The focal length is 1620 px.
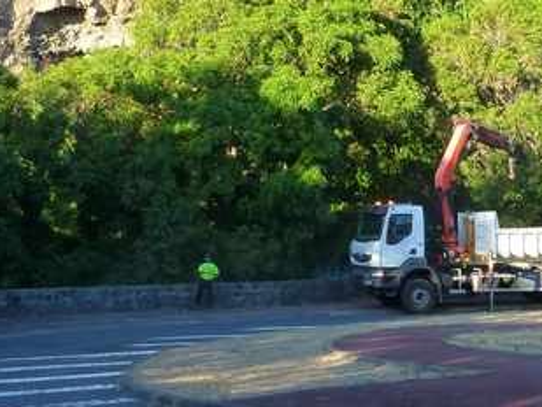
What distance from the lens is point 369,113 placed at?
4623cm

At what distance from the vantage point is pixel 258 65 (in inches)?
1766

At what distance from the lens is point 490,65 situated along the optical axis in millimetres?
47809

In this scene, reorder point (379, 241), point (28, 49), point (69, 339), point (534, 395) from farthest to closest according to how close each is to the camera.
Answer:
point (28, 49) > point (379, 241) > point (69, 339) > point (534, 395)

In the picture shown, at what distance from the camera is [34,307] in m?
33.5

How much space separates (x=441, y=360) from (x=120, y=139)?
81.0ft

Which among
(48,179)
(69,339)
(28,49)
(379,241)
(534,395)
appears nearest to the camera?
(534,395)

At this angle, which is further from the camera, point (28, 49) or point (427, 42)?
point (28, 49)

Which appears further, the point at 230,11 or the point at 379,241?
the point at 230,11

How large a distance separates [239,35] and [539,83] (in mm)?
9554

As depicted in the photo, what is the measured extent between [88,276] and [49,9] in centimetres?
2989

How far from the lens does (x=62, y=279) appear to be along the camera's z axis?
140ft

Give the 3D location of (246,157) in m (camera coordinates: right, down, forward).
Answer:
(-0.66, -1.25, 43.70)

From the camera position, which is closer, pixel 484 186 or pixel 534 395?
pixel 534 395

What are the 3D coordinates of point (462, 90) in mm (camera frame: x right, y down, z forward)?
(5667, -3355, 47817)

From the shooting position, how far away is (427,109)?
155ft

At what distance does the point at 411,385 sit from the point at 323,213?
2740 cm

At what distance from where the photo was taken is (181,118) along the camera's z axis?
4253 centimetres

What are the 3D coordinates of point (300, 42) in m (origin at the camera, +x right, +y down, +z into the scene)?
(0.85, -4.58, 46.23)

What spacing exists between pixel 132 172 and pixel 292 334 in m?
17.0

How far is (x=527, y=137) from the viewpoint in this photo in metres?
47.4

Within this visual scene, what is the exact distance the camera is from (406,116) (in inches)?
1817

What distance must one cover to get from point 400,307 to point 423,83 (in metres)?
14.1
